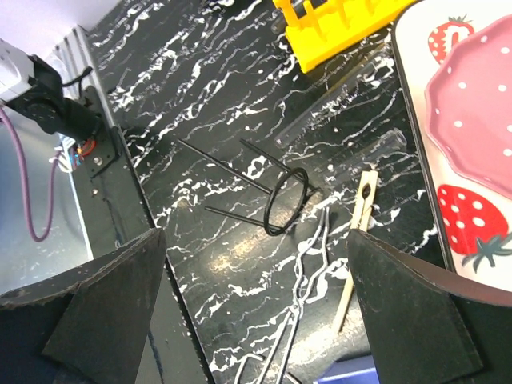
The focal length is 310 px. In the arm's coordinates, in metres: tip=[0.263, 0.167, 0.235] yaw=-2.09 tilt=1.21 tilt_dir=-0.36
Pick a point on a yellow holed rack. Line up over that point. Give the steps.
Yellow holed rack: at (337, 24)
Spot straight below the gripper: (338, 269)
Error right in the picture: about 0.029 m
Error up in the picture: about 0.312 m
Picture right, in the arm's axes = (cos(yaw), sin(yaw)) = (cos(-2.09), sin(-2.09)) = (-0.496, -0.868)
Picture up, in the arm's axes = (-sin(yaw), cos(yaw)) = (0.868, -0.496)
Move = error right * picture right + error up * picture up = 0.029 * (-0.496, -0.868) + 0.312 * (0.868, -0.496) = (0.256, -0.180) m
Goal = tip + move = (0.263, 0.167) + (0.256, -0.180) = (0.519, -0.013) m
Distance to move = sqrt(0.256^2 + (-0.180)^2) = 0.313 m
Already lined up (within 0.02 m)? 0.313 >= 0.02, so no
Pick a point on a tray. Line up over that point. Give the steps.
Tray: at (433, 32)
Spot straight below the gripper: (338, 269)
Error right in the picture: about 0.135 m
Error up in the picture: about 0.265 m
Picture right, in the arm's axes = (cos(yaw), sin(yaw)) = (cos(-2.09), sin(-2.09)) = (-0.496, -0.868)
Picture up, in the arm's axes = (-sin(yaw), cos(yaw)) = (0.868, -0.496)
Move = error right * picture right + error up * picture up = 0.135 * (-0.496, -0.868) + 0.265 * (0.868, -0.496) = (0.163, -0.249) m
Goal = tip + move = (0.263, 0.167) + (0.163, -0.249) = (0.426, -0.082) m
Distance to move = sqrt(0.163^2 + (-0.249)^2) = 0.298 m
Already lined up (within 0.02 m)? 0.298 >= 0.02, so no
